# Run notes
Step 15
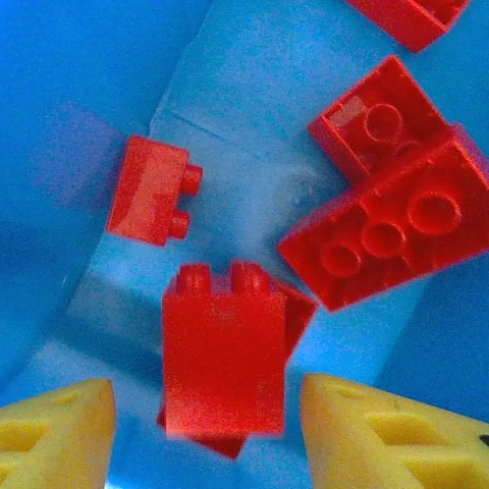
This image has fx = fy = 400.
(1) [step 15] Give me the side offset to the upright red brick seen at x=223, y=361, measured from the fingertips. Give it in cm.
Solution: right by 0.4 cm
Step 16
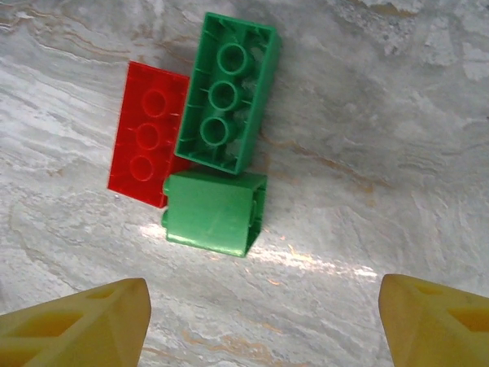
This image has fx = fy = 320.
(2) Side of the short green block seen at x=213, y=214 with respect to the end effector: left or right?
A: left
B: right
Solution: A
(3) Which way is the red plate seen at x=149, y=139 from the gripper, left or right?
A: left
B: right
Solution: A
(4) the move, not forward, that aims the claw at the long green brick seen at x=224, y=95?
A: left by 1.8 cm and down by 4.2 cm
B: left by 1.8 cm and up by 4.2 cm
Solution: B
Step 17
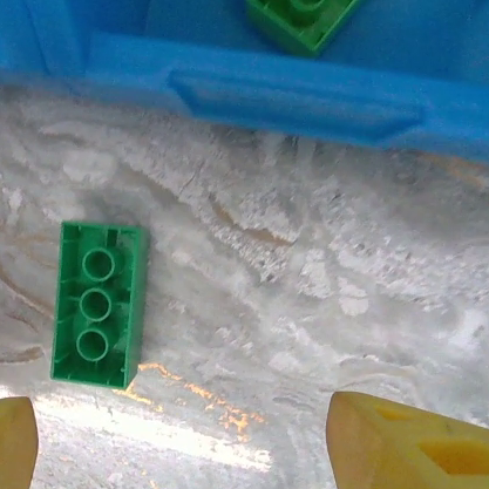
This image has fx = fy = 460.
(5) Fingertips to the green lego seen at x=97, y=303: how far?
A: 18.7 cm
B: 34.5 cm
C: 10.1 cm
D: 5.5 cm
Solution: C
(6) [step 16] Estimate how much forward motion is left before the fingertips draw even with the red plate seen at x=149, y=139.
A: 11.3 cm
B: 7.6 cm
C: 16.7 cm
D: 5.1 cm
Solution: B
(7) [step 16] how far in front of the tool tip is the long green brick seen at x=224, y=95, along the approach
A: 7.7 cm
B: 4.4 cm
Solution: A
